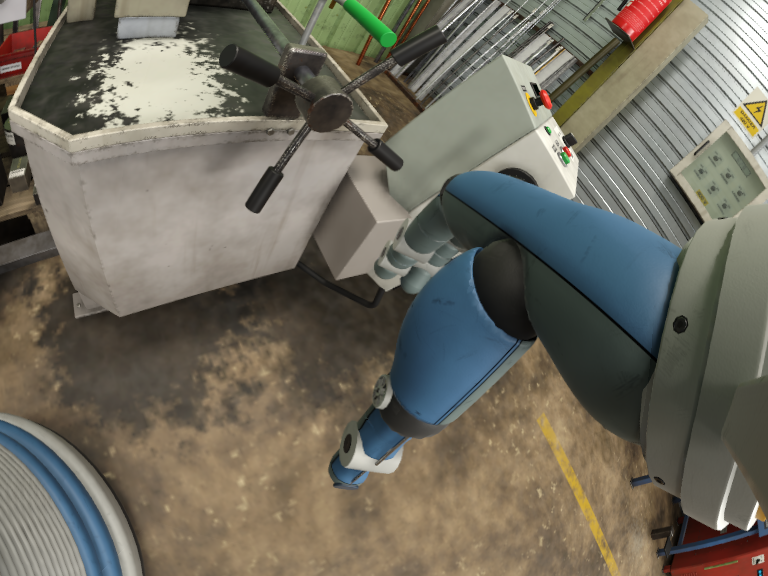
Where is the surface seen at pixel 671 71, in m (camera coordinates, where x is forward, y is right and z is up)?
(1.266, 1.752, 1.319)

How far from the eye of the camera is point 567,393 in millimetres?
1490

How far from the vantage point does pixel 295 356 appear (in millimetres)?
951

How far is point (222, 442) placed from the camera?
727 mm

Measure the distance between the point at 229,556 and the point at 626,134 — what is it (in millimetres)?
2700

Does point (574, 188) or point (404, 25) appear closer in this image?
point (574, 188)

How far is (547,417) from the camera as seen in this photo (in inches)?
52.44

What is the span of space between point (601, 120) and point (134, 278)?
7.067 feet

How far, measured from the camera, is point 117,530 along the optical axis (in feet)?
1.319

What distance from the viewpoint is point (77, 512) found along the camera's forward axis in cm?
33.0

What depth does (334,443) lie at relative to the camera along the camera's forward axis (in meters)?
0.870

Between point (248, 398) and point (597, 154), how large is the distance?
7.653ft

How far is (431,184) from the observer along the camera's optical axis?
0.658 meters

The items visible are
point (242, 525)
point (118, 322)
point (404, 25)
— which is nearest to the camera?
point (242, 525)

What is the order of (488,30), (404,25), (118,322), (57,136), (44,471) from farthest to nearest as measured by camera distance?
(404,25) → (488,30) → (118,322) → (44,471) → (57,136)

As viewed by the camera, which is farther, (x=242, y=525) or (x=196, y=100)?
(x=242, y=525)

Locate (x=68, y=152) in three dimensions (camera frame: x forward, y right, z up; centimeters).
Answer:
(27.1, -38.7, 16.6)

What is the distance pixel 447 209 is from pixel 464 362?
0.280 feet

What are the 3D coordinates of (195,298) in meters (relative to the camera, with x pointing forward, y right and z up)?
(0.880, -0.538, -0.030)

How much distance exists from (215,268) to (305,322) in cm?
36.5

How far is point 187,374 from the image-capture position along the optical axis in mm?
767

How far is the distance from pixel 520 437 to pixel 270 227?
1.174 metres

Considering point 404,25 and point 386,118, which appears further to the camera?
point 404,25
